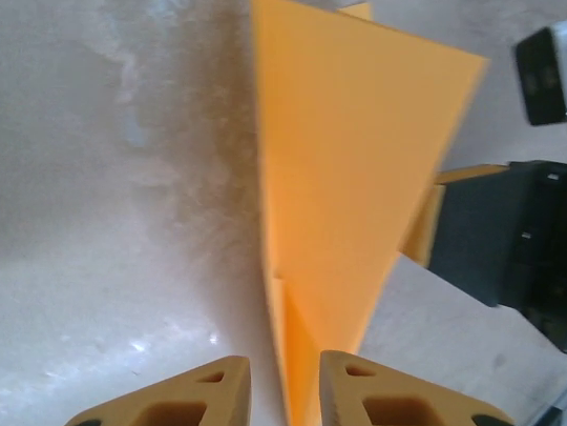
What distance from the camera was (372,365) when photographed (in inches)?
3.22

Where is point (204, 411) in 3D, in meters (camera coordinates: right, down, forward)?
(-0.014, 0.034, 0.069)

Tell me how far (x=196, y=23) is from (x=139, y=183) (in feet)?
0.18

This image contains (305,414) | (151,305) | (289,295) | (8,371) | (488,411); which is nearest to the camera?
(488,411)

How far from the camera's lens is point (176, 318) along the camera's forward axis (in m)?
0.15

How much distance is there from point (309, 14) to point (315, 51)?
0.035 feet

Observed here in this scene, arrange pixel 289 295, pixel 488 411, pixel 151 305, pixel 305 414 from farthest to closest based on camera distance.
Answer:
1. pixel 305 414
2. pixel 289 295
3. pixel 151 305
4. pixel 488 411

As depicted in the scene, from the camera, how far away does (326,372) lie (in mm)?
81

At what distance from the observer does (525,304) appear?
17.4 cm

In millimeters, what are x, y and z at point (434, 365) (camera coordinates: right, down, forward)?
(104, 105, 280)

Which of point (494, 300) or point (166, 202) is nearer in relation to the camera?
point (166, 202)

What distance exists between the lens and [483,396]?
0.35m

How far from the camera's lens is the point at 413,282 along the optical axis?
0.801 ft

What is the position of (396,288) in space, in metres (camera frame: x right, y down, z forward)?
(0.065, 0.043, 0.234)

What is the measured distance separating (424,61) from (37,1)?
4.18 inches

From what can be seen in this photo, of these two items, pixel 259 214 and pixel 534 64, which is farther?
pixel 534 64

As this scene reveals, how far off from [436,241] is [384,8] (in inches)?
4.24

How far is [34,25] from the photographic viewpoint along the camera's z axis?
107 mm

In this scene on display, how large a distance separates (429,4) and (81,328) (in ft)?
0.70

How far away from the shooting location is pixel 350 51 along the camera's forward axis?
0.382 feet

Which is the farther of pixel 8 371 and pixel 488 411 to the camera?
pixel 8 371

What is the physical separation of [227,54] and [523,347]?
39.2 centimetres

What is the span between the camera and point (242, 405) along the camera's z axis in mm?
79
